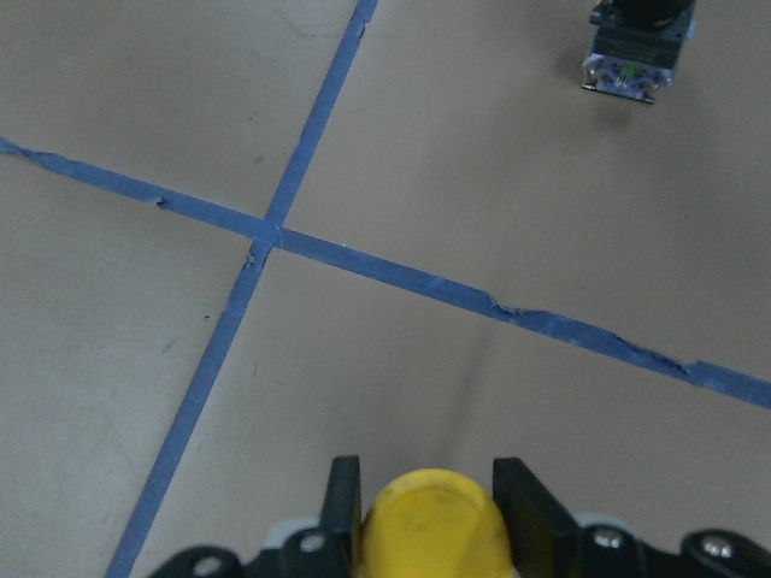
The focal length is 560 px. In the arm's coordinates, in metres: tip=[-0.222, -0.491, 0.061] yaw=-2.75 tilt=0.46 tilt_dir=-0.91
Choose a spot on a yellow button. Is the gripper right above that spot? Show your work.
Yellow button: pixel (431, 526)
Spot straight below the gripper: (429, 490)
Offset right in the picture ≈ 0.002 m
Offset up in the picture ≈ -0.007 m
Picture right, in the arm's axes = (cos(yaw), sin(yaw)) = (cos(-2.75), sin(-2.75)) = (-0.924, -0.382)
Picture up, in the arm's axes = (-sin(yaw), cos(yaw)) = (0.382, -0.924)
Move = offset right × picture right + offset up × picture up = 0.002 × (-0.924, -0.382) + (-0.007) × (0.382, -0.924) = (-0.005, 0.006) m
Target = tip + move = (-0.222, -0.491) + (-0.005, 0.006) = (-0.227, -0.485) m
Distance to move = √((-0.005)² + 0.006²) = 0.008 m
Lined up (within 0.02 m)? 0.008 < 0.02, so yes
